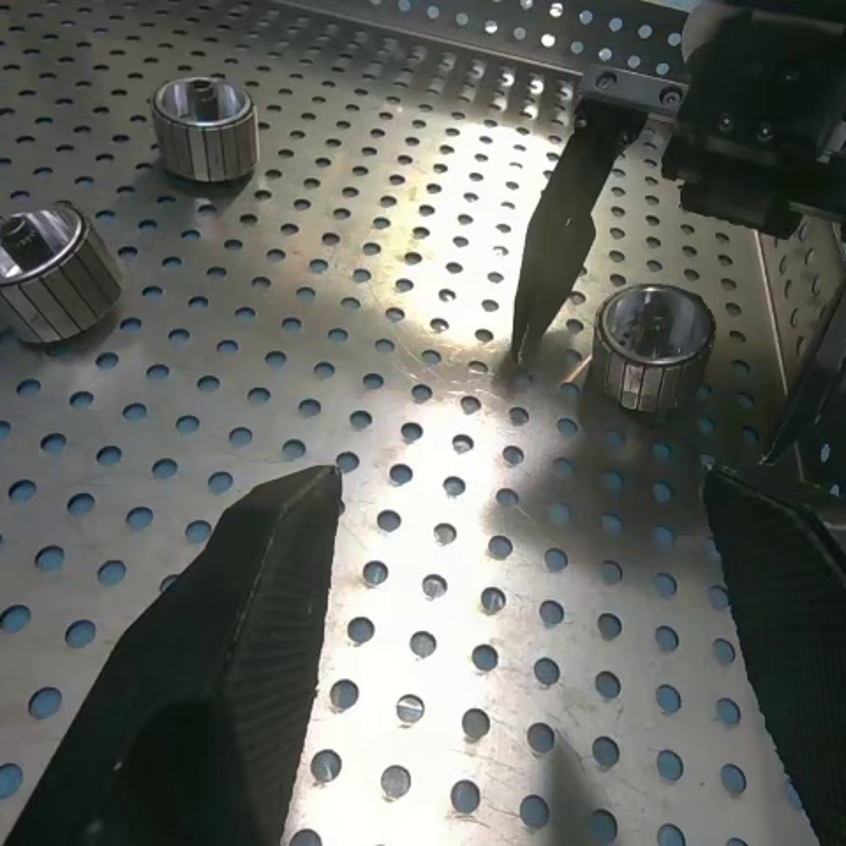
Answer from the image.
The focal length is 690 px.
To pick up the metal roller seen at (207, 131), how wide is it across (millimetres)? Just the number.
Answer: 34
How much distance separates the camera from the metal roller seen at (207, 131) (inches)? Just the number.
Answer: 9.1
